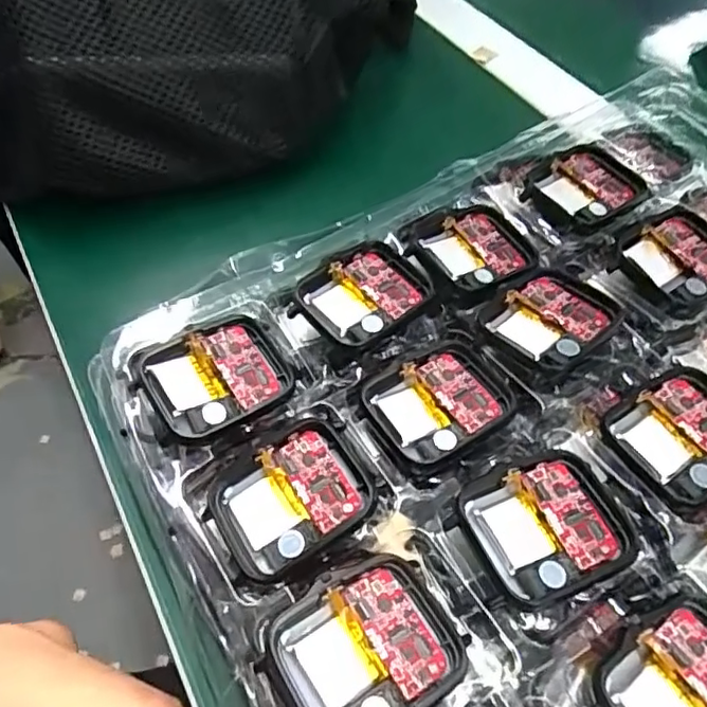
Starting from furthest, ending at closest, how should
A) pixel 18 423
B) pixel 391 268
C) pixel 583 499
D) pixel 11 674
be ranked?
pixel 18 423 > pixel 391 268 > pixel 583 499 > pixel 11 674

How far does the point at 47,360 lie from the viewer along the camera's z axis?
109.1 cm

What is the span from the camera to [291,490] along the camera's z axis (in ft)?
0.599

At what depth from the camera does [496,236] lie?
24.6 centimetres

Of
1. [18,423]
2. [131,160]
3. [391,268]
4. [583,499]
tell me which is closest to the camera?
[583,499]

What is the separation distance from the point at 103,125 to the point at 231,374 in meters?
0.162

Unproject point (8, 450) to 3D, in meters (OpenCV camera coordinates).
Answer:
(-0.564, 0.159, 1.019)

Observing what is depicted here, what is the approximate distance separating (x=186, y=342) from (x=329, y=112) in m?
0.197

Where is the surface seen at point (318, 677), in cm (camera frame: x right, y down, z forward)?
(-0.9, 7.9, 15.1)

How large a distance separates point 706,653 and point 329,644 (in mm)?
95

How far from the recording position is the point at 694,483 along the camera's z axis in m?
0.183

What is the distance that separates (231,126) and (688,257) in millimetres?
214

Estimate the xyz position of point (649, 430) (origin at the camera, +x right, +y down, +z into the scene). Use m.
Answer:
(0.093, 0.024, 0.196)

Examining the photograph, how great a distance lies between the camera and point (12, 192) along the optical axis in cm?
31.9

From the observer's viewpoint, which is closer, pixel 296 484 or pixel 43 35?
pixel 296 484

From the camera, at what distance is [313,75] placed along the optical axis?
31.9 centimetres

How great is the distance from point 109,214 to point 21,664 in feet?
0.771

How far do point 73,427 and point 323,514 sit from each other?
3.177 feet

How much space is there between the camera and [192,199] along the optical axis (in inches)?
13.10

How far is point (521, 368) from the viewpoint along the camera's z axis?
202mm

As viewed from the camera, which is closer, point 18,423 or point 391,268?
point 391,268

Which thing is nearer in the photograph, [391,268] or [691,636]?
[691,636]

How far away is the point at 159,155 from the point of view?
30.6 cm
